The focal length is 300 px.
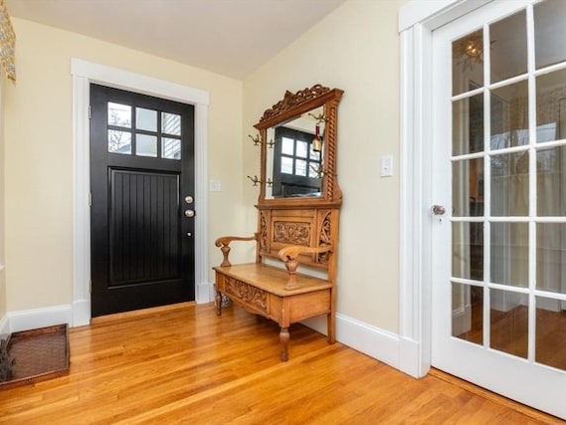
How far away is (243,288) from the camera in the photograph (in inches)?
86.4

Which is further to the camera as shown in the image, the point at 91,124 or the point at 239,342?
the point at 91,124

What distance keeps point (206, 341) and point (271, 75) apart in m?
2.34

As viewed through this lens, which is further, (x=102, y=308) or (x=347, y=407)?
(x=102, y=308)

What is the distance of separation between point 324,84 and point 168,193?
1676 millimetres

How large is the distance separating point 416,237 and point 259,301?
3.50 ft

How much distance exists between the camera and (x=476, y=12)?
1.52 metres

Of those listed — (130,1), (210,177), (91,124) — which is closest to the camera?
(130,1)

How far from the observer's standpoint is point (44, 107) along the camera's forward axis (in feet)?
7.40

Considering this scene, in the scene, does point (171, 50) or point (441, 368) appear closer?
point (441, 368)

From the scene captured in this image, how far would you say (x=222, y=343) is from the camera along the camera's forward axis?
2016 mm

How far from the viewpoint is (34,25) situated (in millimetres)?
2208

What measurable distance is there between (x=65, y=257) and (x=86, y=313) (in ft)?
1.57

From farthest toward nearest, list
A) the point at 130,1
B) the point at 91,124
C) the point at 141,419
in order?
the point at 91,124, the point at 130,1, the point at 141,419

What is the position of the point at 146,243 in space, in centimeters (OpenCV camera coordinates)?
(-123, 28, 268)

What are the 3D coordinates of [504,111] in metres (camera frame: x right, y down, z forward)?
(1.07, -0.48, 1.46)

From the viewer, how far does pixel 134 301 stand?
8.59 feet

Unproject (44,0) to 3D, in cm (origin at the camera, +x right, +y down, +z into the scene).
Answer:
(-159, -141, 196)

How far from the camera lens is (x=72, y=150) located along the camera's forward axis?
2.35 meters

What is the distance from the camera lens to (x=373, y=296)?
1871 millimetres

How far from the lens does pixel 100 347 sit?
1953mm

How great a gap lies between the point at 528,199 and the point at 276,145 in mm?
1811

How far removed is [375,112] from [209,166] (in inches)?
68.3
